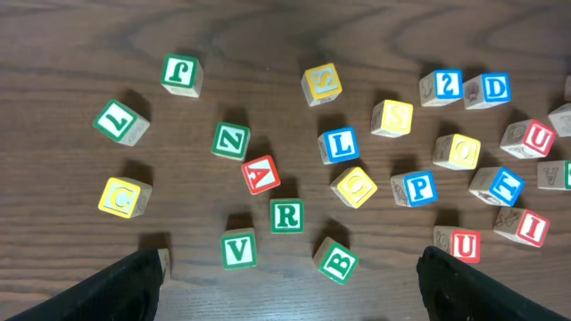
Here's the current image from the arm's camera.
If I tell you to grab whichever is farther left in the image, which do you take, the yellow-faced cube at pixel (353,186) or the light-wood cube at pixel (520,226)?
the yellow-faced cube
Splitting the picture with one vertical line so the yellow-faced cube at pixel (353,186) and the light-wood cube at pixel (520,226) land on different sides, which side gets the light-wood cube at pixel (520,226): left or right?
right
